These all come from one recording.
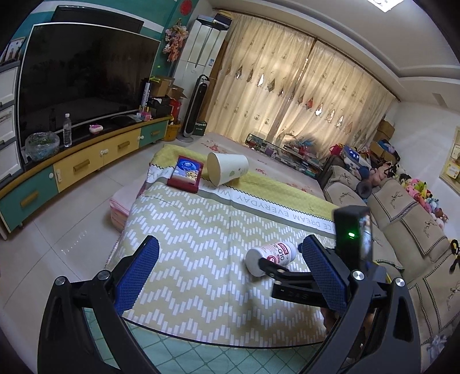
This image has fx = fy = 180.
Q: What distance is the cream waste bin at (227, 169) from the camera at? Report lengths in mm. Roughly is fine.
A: Around 367 millimetres
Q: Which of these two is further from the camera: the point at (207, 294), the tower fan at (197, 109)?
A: The tower fan at (197, 109)
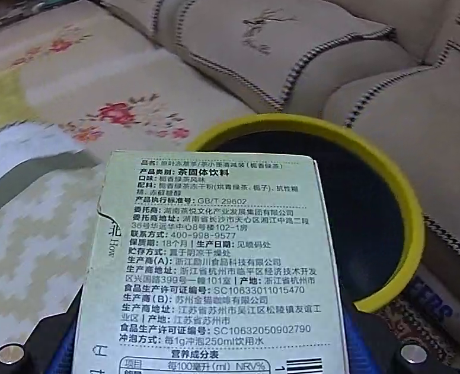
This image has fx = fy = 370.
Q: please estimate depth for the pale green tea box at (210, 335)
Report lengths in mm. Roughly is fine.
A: Around 83 millimetres
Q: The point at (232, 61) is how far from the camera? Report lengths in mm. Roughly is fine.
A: Around 1113 millimetres
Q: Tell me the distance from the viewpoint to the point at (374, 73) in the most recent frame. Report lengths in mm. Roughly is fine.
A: Around 977 millimetres
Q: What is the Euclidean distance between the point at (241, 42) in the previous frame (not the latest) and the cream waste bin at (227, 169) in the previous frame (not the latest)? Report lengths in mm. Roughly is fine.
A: Around 2899 millimetres
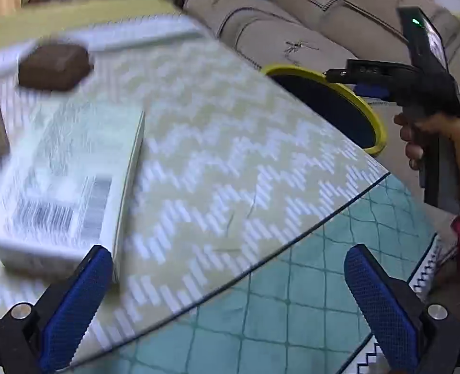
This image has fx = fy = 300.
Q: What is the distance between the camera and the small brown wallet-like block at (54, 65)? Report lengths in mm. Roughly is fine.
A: Around 205 millimetres
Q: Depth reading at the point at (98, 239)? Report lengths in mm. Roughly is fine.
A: Around 119 millimetres
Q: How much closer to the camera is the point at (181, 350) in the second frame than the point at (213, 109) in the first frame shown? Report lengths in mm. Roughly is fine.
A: 2657 millimetres
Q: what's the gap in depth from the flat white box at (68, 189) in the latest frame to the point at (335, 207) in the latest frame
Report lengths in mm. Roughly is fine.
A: Around 89 millimetres
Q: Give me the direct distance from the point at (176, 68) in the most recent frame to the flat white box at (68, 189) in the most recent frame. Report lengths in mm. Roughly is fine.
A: Around 212 millimetres
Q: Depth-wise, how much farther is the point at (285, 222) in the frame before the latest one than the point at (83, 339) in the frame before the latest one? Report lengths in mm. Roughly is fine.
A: Around 27 millimetres
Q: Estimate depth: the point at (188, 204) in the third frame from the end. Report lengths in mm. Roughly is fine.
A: Around 320 millimetres
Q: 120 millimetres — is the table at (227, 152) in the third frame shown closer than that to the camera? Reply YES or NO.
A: NO
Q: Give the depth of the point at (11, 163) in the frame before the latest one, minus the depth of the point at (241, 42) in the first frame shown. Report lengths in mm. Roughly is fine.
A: -1859 millimetres
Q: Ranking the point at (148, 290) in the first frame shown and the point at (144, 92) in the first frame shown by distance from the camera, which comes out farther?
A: The point at (144, 92) in the first frame shown
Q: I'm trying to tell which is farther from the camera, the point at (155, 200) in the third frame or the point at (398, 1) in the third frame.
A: The point at (398, 1) in the third frame
